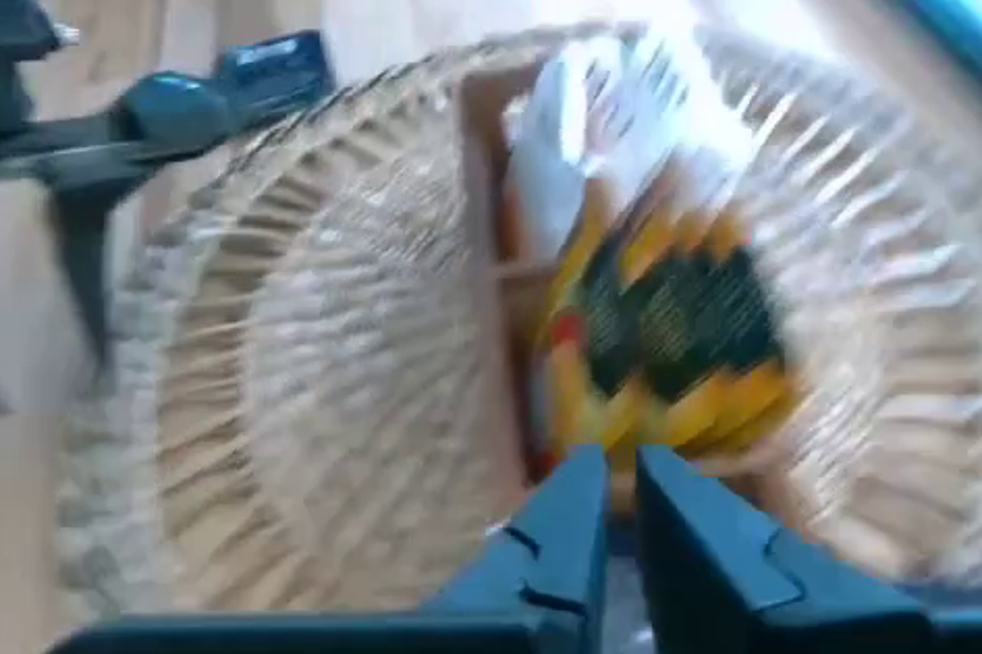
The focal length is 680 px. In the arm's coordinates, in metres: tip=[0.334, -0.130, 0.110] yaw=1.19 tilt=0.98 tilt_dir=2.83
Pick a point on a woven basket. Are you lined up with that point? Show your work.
Woven basket: pixel (291, 480)
Spot straight below the gripper: (642, 636)
Error right in the picture ≈ -0.121 m
Error up in the picture ≈ 0.054 m
Picture right, in the arm's axes = (cos(yaw), sin(yaw)) = (cos(1.19), sin(1.19)) = (0.372, 0.928)
Picture up, in the arm's axes = (-sin(yaw), cos(yaw)) = (-0.928, 0.372)
Move = error right × picture right + error up × picture up = -0.121 × (0.372, 0.928) + 0.054 × (-0.928, 0.372) = (-0.095, -0.092) m
Goal = tip + move = (0.334, -0.130) + (-0.095, -0.092) = (0.239, -0.222) m
Distance to move = √((-0.095)² + (-0.092)²) = 0.132 m
Lined up (within 0.02 m)? 0.132 ≥ 0.02, so no
